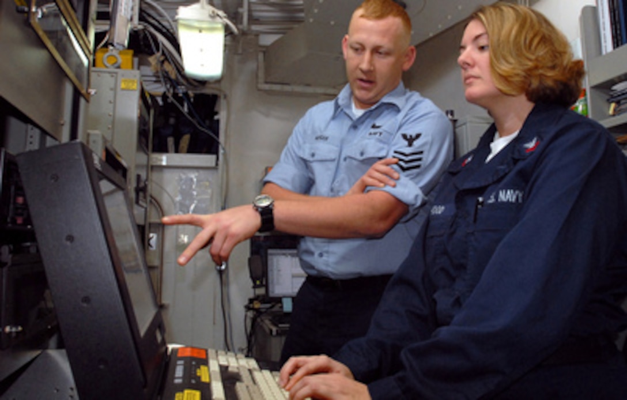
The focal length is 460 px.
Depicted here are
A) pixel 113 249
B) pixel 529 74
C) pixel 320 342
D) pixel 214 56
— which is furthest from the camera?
pixel 214 56

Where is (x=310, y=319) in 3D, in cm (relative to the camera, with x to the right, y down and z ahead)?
(-1, 37, 144)

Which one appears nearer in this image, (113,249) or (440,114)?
(113,249)

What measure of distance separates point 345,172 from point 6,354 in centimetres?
100

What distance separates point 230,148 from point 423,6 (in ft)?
6.21

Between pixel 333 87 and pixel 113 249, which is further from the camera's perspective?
pixel 333 87

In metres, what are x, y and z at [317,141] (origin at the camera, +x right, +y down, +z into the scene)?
(0.01, -0.20, 1.60)

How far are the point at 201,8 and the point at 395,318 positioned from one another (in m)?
2.21

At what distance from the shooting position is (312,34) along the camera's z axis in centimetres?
309

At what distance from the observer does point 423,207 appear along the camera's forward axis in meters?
1.44

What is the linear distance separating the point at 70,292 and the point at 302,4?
3335 millimetres

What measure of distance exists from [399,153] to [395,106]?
25 centimetres

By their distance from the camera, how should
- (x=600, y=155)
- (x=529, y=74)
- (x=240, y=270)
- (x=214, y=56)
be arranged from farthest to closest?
(x=240, y=270) → (x=214, y=56) → (x=529, y=74) → (x=600, y=155)

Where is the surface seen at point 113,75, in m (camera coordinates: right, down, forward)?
(-1.06, -0.66, 2.45)

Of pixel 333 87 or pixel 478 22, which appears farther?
pixel 333 87

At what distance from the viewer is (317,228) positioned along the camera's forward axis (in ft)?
3.60

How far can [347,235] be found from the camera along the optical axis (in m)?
1.16

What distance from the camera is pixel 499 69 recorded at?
105 cm

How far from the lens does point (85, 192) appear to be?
57cm

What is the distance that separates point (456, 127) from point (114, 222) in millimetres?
1453

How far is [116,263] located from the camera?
1.91ft

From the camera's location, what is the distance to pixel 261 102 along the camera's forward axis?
3.93 m

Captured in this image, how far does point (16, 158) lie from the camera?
573 millimetres
